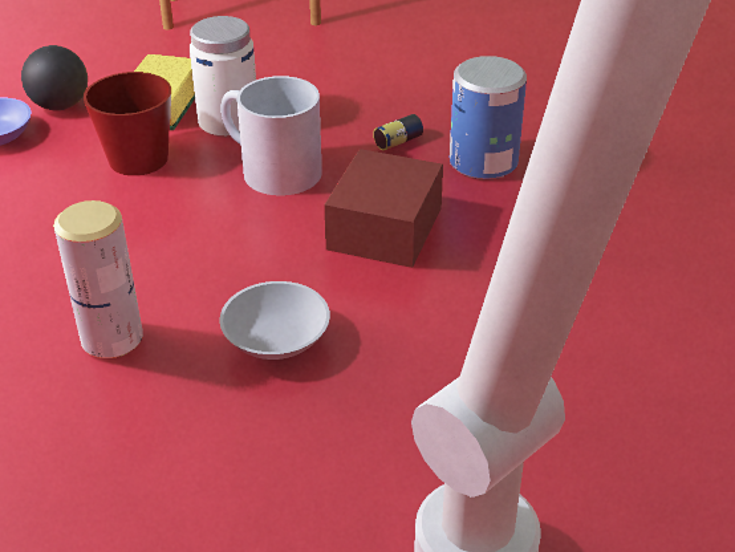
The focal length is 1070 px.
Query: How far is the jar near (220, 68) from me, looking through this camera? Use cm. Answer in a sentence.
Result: It's roughly 113.3 cm from the lens.
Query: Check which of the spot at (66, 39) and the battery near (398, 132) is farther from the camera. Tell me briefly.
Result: Farther: the spot at (66, 39)
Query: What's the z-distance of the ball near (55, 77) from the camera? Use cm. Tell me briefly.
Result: About 119.0 cm.
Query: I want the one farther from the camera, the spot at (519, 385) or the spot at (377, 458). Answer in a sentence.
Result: The spot at (377, 458) is further away.
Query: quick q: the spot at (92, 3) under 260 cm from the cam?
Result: yes
